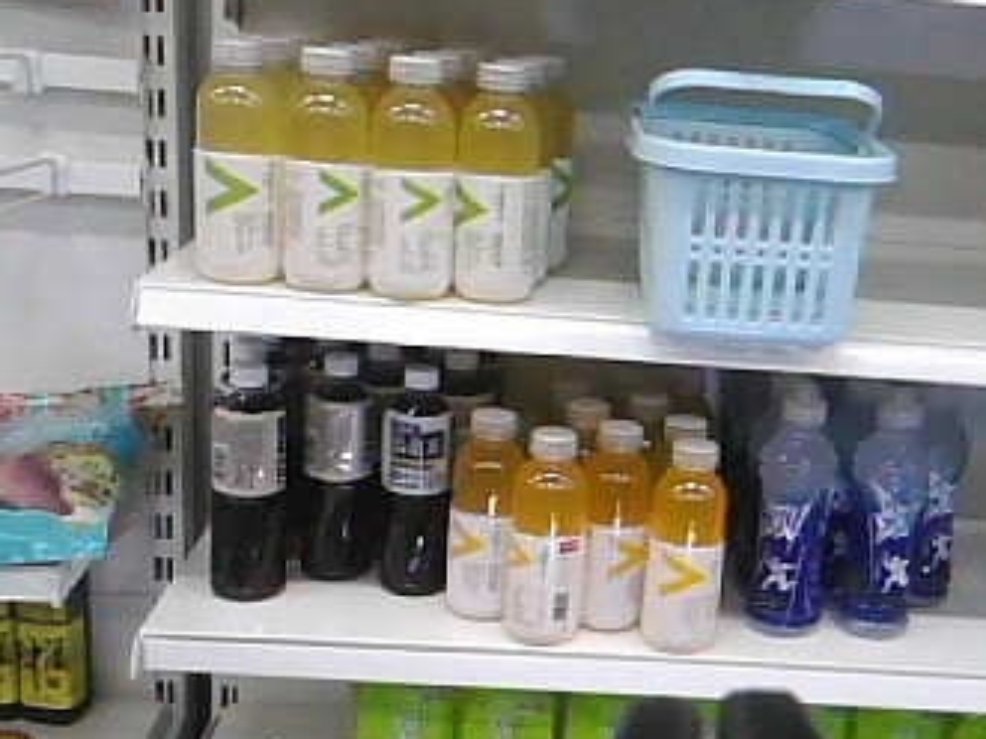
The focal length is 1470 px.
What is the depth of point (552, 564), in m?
1.15
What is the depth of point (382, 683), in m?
1.25
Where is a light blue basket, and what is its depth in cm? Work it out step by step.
Location: (755, 192)
Edge pixels: (642, 198), (868, 217)
Span in pixels = sqrt((868 - 642)**2 + (217 - 198)**2) = 227 px
Physical span ~ 16.0 cm
Distance from the camera = focal length * physical span / span in pixels = 1470 * 16.0 / 227 = 103.6 cm
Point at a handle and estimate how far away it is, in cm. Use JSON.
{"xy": [868, 99], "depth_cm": 105.7}
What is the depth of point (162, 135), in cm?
140.1
